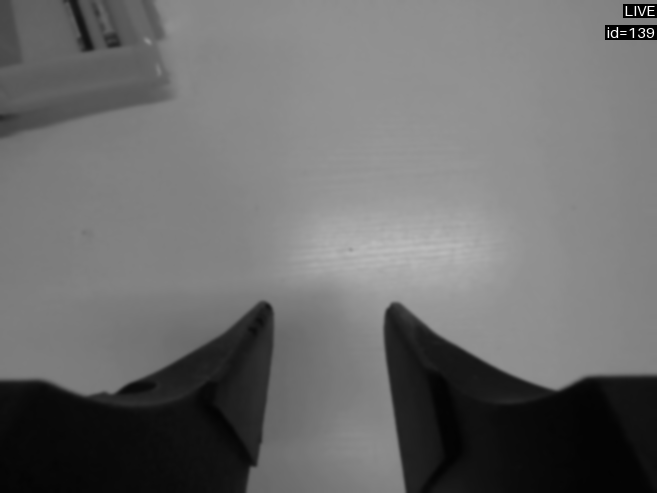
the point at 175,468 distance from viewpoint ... 6.1 centimeters
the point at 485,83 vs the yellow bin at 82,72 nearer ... The yellow bin at 82,72
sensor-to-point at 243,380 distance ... 9.7 centimeters
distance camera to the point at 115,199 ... 29.8 centimeters
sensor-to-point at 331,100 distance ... 31.5 centimeters
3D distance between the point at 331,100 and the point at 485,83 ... 12.5 centimeters
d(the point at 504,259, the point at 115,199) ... 29.7 centimeters
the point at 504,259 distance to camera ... 30.8 centimeters
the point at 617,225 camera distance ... 31.5 centimeters
